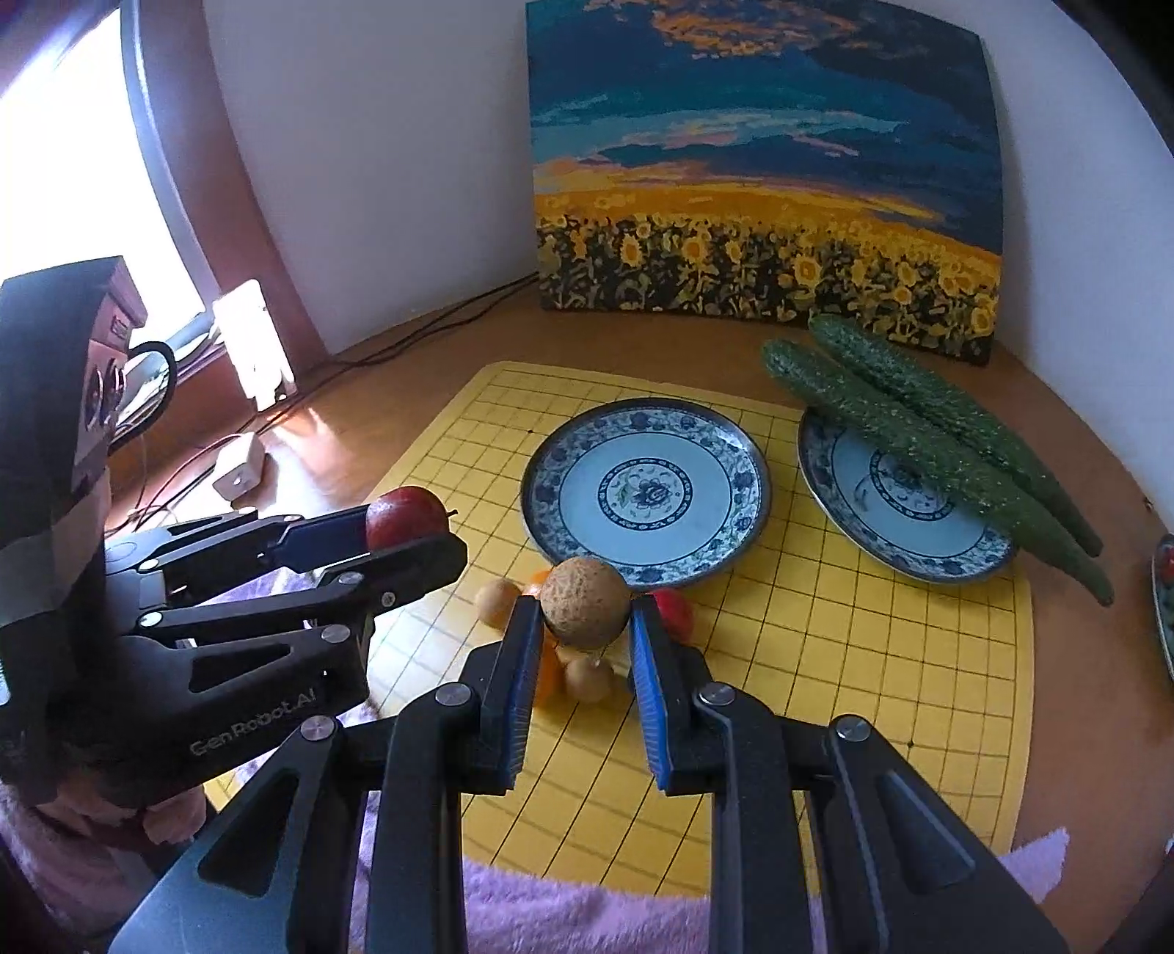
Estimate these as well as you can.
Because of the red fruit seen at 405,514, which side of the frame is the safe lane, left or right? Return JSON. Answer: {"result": "right"}
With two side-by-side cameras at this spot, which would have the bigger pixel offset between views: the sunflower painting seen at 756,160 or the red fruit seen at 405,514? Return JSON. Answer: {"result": "the red fruit"}
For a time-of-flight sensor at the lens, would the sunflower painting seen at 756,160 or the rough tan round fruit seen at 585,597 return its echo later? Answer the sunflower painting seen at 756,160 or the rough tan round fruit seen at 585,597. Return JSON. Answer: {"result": "the sunflower painting"}
